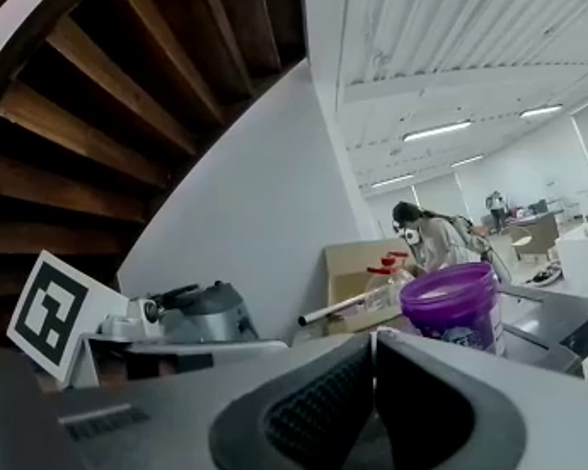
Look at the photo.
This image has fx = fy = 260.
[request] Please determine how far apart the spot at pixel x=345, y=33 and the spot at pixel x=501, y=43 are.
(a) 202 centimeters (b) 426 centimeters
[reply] a
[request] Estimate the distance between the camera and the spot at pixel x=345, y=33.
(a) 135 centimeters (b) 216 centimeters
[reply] a
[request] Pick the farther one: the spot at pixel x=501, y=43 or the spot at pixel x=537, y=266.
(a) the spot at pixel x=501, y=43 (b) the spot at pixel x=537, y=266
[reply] b
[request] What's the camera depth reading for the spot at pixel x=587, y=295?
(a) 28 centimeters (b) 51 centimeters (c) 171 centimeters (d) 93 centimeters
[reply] c
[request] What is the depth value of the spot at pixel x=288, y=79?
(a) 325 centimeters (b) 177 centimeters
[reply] b
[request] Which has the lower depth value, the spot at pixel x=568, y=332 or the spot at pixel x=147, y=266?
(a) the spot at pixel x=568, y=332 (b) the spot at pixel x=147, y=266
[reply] a
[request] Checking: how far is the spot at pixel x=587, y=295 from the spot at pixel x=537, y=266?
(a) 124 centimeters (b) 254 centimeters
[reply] a
